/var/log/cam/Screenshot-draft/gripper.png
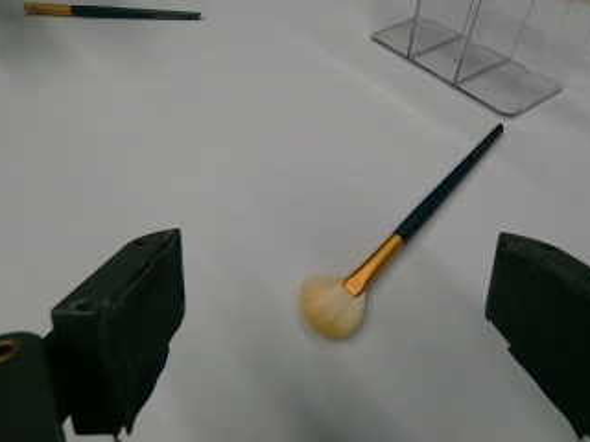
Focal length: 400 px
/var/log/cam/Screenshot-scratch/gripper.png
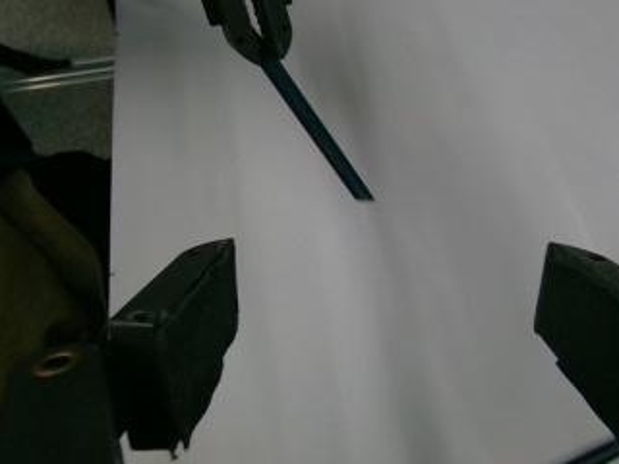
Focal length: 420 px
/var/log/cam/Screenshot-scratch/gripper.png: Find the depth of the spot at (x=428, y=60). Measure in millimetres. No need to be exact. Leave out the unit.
300
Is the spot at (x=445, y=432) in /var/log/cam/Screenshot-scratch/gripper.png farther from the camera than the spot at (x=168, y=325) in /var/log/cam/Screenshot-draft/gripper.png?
yes
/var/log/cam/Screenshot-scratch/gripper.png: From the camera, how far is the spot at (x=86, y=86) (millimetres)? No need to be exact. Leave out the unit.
1135
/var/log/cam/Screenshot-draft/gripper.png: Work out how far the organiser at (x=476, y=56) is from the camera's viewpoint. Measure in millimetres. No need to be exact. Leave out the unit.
232
